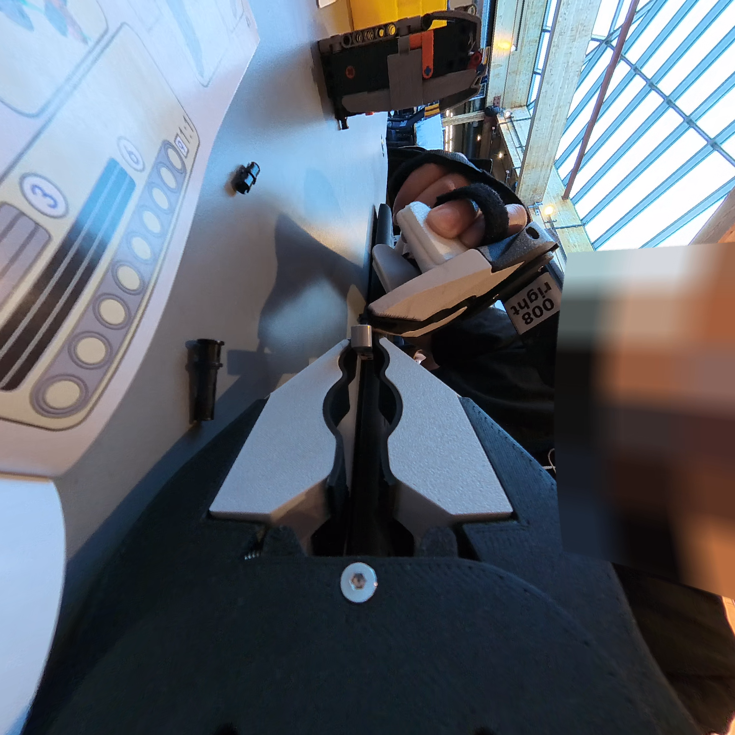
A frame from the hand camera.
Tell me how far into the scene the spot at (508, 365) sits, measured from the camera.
410 mm
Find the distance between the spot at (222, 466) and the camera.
74 mm
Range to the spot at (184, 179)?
83 mm
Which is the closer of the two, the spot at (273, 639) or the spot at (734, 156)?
the spot at (273, 639)
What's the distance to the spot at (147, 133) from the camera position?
72 mm
